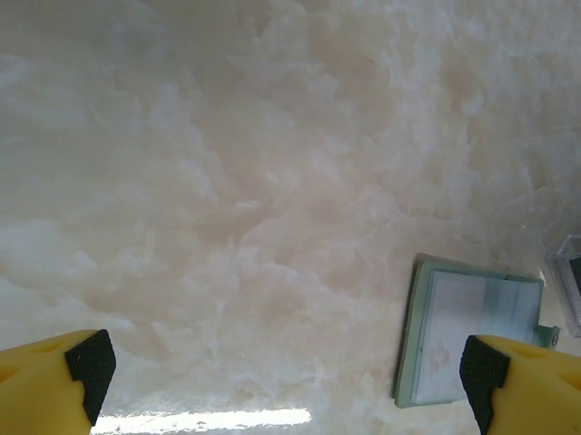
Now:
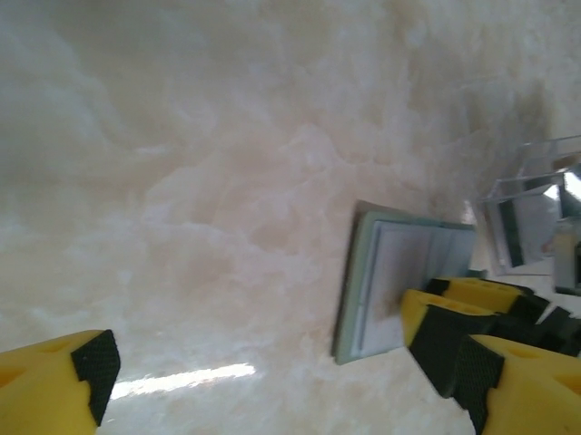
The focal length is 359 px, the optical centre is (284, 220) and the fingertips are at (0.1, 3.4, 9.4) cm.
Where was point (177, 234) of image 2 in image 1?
[262, 272]
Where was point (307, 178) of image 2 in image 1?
[371, 229]
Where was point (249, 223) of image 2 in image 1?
[320, 266]
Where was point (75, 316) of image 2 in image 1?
[183, 332]
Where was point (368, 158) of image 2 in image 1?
[428, 213]
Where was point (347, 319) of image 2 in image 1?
[406, 363]
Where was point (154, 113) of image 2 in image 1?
[251, 176]
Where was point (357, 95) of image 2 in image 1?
[418, 158]
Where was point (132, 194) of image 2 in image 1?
[231, 238]
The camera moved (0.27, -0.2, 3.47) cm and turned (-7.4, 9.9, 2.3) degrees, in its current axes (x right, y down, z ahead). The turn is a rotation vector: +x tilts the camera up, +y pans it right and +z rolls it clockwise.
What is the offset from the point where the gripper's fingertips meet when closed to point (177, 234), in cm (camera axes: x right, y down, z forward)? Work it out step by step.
Same point in image 1: (262, 272)
Lens distortion: small
Corrected for the turn = (262, 272) rotated by (7.4, -9.9, -2.3) degrees = (200, 228)
Shift in x = 200 - 177 = 23 px
Pixels from centre = 200 - 284 = -84 px
Depth = (focal length * move right - pixels from centre * move ahead) / shift = (359 * 0.27 - (-84) * 3.47) / 23 = (96.93 - (-291.48)) / 23 = 388.41 / 23 = 16.9 cm
Right of the camera = (x - centre x) * depth / focal length = (177 - 284) * 16.9 / 359 = -5.0 cm
Down from the camera = (y - centre y) * depth / focal length = (234 - 220) * 16.9 / 359 = 0.7 cm
From the fingertips = (right, down, depth) - fingertips = (-5.0, 0.7, 16.9) - (0.1, 3.4, 9.4) = (-5.1, -2.7, 7.5) cm
Would the fingertips close on that exact spot? no
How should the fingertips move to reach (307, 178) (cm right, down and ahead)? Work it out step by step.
Same point in image 1: (371, 229)
Lens distortion: small
Corrected for the turn = (371, 229) rotated by (7.4, -9.9, -2.3) degrees = (307, 181)
Shift in y = 181 - 178 = 3 px, too small to triangulate
Depth by eye: about 20.4 cm
Right of the camera = (x - centre x) * depth / focal length = (307 - 284) * 20.4 / 359 = 1.3 cm
Down from the camera = (y - centre y) * depth / focal length = (178 - 220) * 20.4 / 359 = -2.4 cm
From the fingertips = (right, down, depth) - fingertips = (1.3, -2.4, 20.4) - (0.1, 3.4, 9.4) = (1.2, -5.8, 11.0) cm
Would the fingertips close on that exact spot? no
